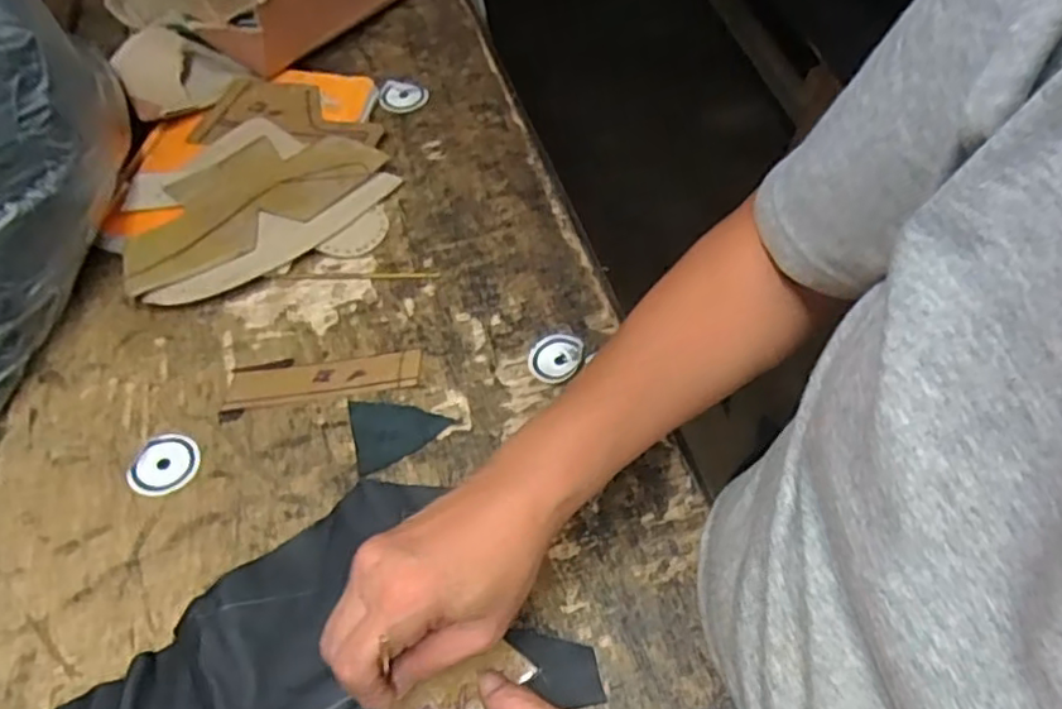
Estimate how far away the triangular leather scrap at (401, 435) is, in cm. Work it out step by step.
Endpoints: (349, 424), (454, 424)
Physical size ≈ 6.1 cm
Size in pixels = 454 − 349 = 105 px
Focal length ≈ 750 px
Distance = focal length × physical size ÷ size in pixels = 750 × 6.1 ÷ 105 = 43.6 cm
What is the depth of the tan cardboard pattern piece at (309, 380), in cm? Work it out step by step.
Endpoints: (227, 391), (420, 369)
Physical size ≈ 12.0 cm
Size in pixels = √((420 − 227)² + (391 − 369)²) = 194 px
Distance = focal length × physical size ÷ size in pixels = 750 × 12.0 ÷ 194 = 46.4 cm
